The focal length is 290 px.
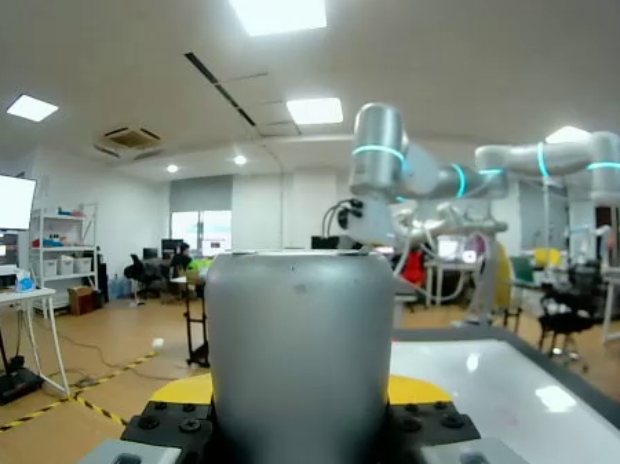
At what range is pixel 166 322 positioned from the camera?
3298 mm

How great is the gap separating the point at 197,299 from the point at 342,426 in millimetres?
4910

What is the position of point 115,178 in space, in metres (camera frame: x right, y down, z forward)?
(-3.499, -1.030, 4.367)

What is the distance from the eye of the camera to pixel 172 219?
17.369 feet

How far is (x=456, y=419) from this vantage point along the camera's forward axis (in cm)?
6.1

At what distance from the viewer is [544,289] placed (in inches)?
63.76

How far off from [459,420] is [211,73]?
292.1 centimetres

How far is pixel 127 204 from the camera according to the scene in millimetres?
4639

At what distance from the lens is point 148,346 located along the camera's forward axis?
2.420m

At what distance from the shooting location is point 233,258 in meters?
0.070

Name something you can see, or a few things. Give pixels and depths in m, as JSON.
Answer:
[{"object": "probe", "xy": [296, 324], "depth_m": 0.063}]

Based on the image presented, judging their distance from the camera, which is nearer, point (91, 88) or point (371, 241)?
point (371, 241)

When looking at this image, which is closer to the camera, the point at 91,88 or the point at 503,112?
the point at 91,88

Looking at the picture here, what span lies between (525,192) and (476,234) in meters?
3.699

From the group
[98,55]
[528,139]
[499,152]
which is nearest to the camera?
[499,152]

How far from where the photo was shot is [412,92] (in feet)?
8.950

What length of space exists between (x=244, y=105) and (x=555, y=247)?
5.059m

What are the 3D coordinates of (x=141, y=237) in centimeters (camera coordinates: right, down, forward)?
(-321.0, 6.2, 491.1)
